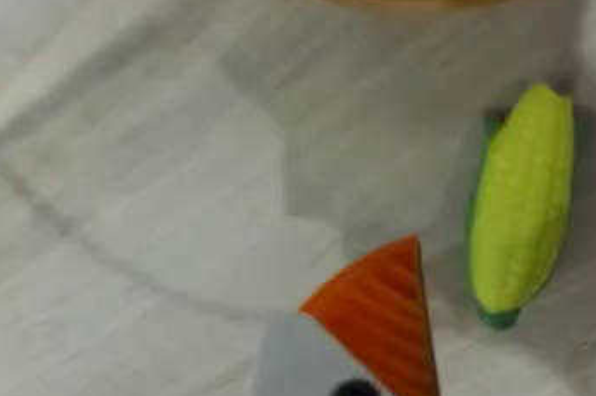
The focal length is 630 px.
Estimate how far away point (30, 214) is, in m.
0.240
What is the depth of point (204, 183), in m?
0.235
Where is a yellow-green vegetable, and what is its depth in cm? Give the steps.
Pixel: (524, 186)
Endpoints: (492, 326), (550, 88)
Apparent span = sqrt((550 - 492)^2 + (326 - 88)^2) = 245 px
Physical span ≈ 8.9 cm
Distance = focal length * physical span / apparent span = 630 * 8.9 / 245 = 22.9 cm
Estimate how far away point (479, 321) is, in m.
0.258
